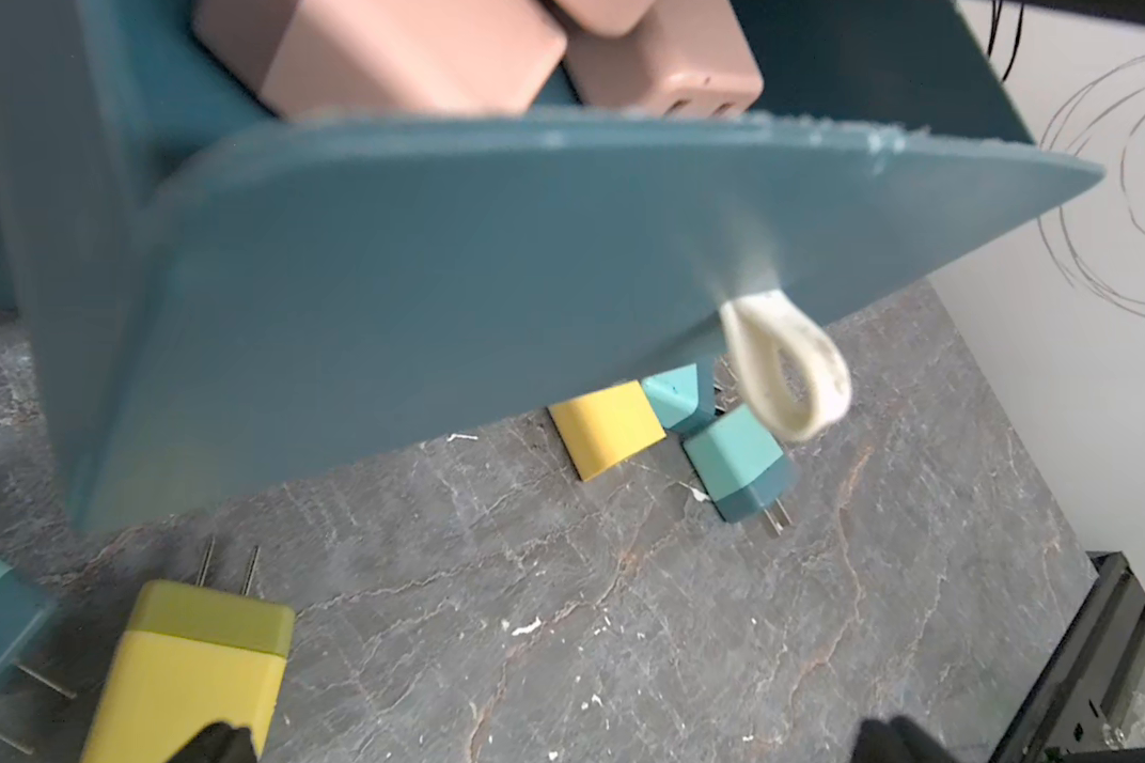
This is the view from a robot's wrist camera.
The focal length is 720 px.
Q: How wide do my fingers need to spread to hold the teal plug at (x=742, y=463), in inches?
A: approx. 1.7 in
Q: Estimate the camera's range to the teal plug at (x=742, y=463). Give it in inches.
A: approx. 13.8 in
